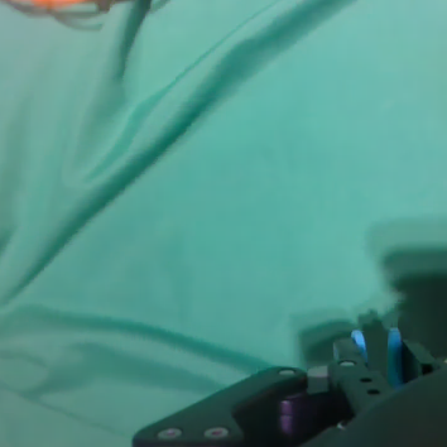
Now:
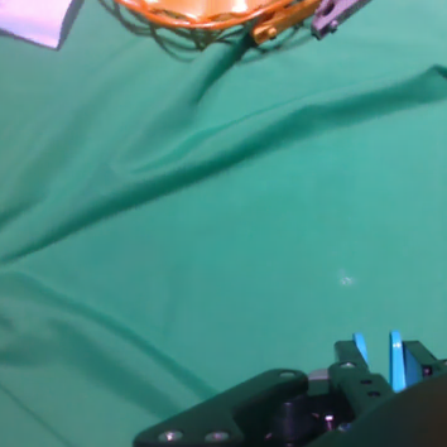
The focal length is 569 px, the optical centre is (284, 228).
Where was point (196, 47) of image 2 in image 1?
[99, 9]
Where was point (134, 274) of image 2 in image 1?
[134, 271]
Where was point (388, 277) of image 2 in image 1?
[378, 195]
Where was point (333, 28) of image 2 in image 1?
out of view
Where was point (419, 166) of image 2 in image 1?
[377, 67]
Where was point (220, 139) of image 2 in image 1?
[162, 112]
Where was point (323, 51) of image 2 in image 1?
out of view
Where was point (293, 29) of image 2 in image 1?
out of view
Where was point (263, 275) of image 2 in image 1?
[256, 233]
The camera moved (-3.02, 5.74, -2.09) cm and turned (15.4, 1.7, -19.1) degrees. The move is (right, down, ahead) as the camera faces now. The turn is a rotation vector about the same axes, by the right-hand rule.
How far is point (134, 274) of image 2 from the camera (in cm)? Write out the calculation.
Same point in image 1: (134, 271)
Lens distortion: small
Corrected for the turn = (134, 271) rotated by (-15.4, -1.7, 19.1) degrees = (76, 371)
Shift in y = 371 − 274 = 97 px
Pixels from centre = 371 − 228 = 143 px
Depth = (focal length × move down − pixels from centre × move ahead) / shift = (569 × 5.74 − 143 × (-2.09)) / 97 = (3266.06 − (-298.87)) / 97 = 3564.93 / 97 = 36.8 cm
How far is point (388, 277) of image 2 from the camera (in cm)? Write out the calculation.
Same point in image 1: (378, 195)
Lens distortion: small
Corrected for the turn = (378, 195) rotated by (-15.4, -1.7, 19.1) degrees = (343, 378)
Shift in y = 378 − 277 = 101 px
Pixels from centre = 378 − 228 = 150 px
Depth = (focal length × move down − pixels from centre × move ahead) / shift = (569 × 5.74 − 150 × (-2.09)) / 101 = (3266.06 − (-313.5)) / 101 = 3579.56 / 101 = 35.4 cm
